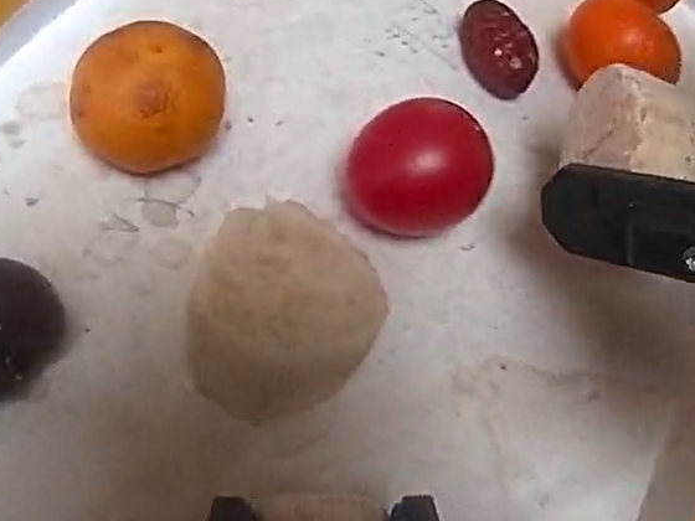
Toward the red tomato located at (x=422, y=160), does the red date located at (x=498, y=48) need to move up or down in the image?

Down.

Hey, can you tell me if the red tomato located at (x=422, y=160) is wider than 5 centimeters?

No.

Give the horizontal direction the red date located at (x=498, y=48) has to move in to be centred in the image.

Left.

